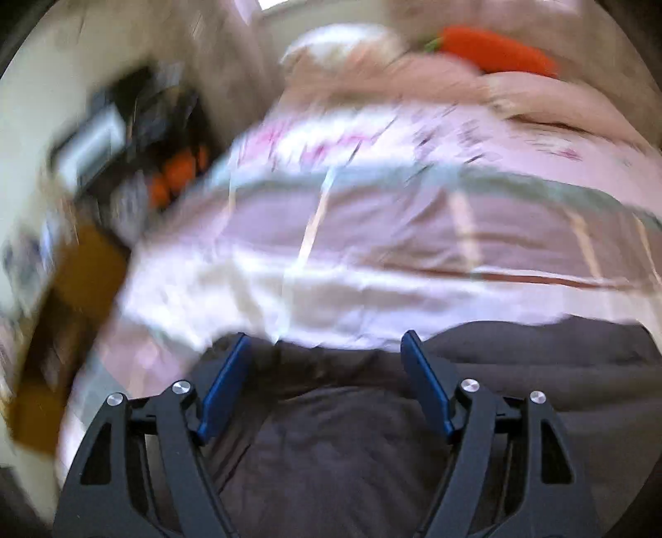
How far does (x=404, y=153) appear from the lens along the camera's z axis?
431 mm

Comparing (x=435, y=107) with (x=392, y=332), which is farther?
(x=435, y=107)

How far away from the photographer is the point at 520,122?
0.435 meters

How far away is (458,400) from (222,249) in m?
0.405

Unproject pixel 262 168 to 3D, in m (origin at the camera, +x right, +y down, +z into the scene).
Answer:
(-0.148, -0.238, 0.535)

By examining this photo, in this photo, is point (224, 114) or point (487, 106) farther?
point (224, 114)

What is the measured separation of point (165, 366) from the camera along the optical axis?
0.289 meters

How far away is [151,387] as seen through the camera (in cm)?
27.4

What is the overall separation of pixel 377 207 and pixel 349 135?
0.929 ft

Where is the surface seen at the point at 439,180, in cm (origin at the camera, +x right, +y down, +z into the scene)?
(18.2, -14.8, 36.3)

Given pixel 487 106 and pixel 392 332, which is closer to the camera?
pixel 392 332

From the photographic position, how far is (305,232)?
36.7 cm

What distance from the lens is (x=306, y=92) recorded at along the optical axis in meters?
0.716

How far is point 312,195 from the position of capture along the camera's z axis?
41.6 cm

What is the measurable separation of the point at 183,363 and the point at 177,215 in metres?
0.391

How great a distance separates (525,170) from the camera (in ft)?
1.088

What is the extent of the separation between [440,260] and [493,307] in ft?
0.286
